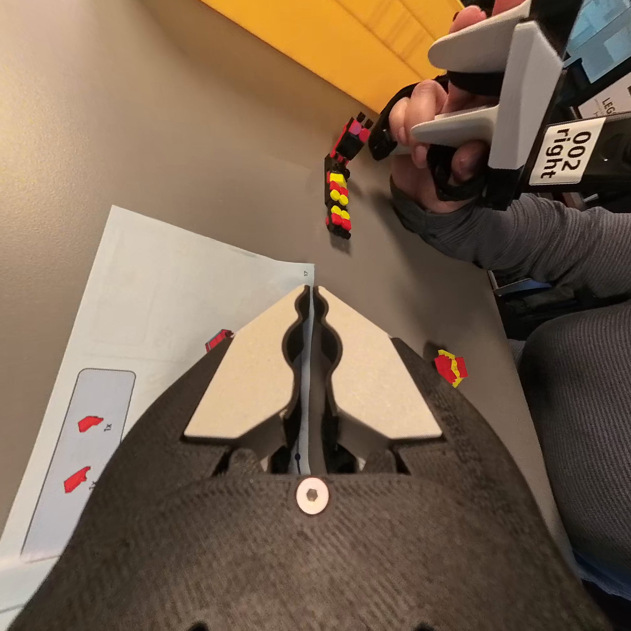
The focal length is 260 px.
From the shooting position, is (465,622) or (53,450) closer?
(465,622)

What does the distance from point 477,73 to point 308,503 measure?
0.685 ft

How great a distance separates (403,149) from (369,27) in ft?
0.36

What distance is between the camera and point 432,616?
0.123 ft

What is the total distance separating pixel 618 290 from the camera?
12.96 inches

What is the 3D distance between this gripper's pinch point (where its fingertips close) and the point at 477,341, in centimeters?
22.4

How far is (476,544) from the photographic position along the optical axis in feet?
0.15

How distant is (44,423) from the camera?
8.3cm

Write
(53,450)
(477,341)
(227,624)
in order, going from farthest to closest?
(477,341), (53,450), (227,624)

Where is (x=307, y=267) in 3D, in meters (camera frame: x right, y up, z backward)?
(-0.005, 0.031, -0.172)

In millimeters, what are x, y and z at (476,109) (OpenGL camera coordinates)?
(100, 128, -164)

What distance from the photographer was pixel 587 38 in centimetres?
353.8

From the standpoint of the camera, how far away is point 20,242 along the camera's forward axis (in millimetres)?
95

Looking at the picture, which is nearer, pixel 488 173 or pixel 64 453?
pixel 64 453

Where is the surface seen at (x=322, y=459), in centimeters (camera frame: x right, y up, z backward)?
(0.4, -7.6, -13.9)

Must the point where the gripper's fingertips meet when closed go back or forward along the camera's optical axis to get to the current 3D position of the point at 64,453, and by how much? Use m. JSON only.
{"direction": "back", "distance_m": 0.069}

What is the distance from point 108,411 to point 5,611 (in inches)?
1.99

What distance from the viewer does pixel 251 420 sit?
6.8cm

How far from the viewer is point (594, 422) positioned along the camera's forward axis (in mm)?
275

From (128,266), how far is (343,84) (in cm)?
28.1

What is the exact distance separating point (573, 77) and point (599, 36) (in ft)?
6.76

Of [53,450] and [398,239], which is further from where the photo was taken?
[398,239]

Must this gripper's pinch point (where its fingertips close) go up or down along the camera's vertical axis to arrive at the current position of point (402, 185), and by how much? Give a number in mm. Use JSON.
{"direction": "up", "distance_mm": 101}

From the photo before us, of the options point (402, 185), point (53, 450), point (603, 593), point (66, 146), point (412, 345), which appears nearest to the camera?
point (53, 450)

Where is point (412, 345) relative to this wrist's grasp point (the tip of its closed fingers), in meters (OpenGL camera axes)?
(0.079, -0.040, -0.064)

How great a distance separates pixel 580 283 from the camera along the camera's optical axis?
1.155 feet
